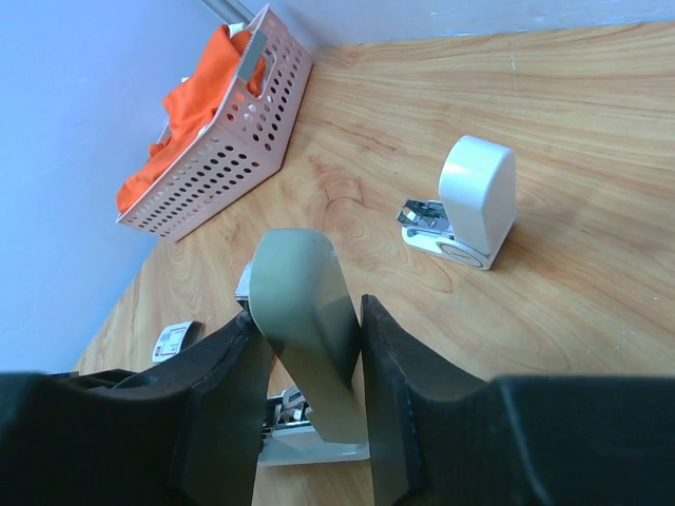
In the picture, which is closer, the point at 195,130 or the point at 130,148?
the point at 195,130

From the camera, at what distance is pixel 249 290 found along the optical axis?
0.333ft

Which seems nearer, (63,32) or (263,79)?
(263,79)

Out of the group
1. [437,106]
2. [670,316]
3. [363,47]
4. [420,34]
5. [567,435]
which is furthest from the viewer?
[363,47]

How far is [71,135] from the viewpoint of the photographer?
2.041 feet

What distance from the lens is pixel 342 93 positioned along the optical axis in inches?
15.98

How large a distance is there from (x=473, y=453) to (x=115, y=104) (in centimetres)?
72.7

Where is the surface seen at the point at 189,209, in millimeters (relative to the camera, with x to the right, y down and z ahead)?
(-180, -51, 509)

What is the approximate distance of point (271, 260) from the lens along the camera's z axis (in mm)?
102

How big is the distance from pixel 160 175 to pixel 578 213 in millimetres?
423

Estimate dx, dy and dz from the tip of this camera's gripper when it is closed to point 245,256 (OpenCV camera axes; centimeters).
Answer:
(-7.9, -1.3, 24.3)

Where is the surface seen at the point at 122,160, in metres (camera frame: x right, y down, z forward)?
(-0.343, -0.145, 0.661)

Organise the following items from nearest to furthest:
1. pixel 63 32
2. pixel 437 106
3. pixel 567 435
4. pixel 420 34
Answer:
1. pixel 567 435
2. pixel 437 106
3. pixel 420 34
4. pixel 63 32

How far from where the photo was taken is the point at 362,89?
376 mm

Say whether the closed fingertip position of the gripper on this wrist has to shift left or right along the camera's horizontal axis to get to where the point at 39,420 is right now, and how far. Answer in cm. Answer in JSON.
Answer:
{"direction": "left", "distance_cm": 1.9}

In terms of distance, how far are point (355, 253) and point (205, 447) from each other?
20.1 cm

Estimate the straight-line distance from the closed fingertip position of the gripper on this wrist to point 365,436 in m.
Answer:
0.06

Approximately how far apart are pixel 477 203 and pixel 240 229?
0.34m

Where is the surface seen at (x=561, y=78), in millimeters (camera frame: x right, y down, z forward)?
(114, -86, 204)

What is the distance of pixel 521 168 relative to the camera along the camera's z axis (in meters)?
0.20

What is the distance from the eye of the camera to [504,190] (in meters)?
0.13

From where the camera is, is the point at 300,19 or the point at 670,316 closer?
the point at 670,316

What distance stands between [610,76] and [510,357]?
13.5 centimetres

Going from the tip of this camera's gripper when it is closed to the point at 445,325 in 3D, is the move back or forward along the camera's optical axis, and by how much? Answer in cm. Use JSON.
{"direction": "forward", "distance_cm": 3.7}

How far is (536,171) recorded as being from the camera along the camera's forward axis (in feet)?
0.62

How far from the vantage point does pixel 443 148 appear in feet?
0.81

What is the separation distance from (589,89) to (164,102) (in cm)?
56.9
